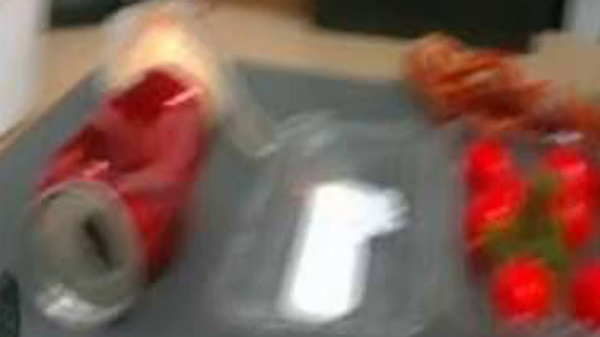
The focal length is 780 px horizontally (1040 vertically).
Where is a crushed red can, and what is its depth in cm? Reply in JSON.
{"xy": [113, 188], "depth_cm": 33.8}
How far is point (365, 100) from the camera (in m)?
0.629
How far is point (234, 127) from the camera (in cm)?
55.4
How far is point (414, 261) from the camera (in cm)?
39.2
